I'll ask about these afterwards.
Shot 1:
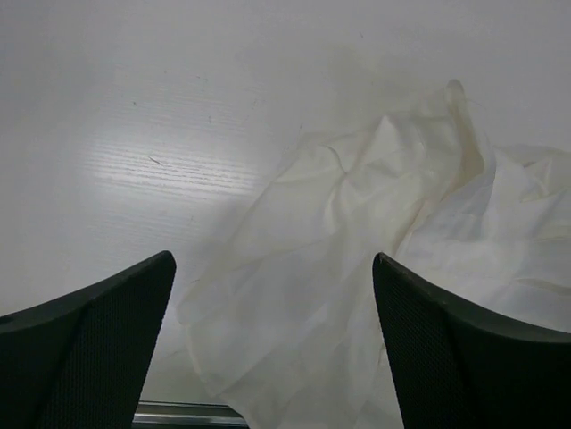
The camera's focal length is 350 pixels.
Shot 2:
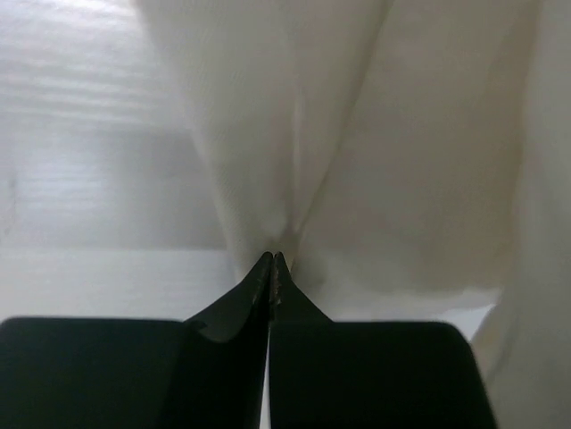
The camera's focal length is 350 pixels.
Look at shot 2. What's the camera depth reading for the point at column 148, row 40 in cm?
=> I'd say 10.2 cm.
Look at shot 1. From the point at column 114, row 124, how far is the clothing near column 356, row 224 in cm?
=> Estimated: 26.4 cm.
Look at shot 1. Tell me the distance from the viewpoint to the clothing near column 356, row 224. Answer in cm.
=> 37.9 cm from the camera.
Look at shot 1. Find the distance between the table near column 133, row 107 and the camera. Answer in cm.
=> It's roughly 33.9 cm from the lens.
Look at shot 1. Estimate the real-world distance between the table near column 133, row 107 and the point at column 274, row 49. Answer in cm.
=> Straight line: 15.2 cm.
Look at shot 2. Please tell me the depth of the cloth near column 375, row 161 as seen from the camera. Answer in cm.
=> Maybe 14.1 cm.
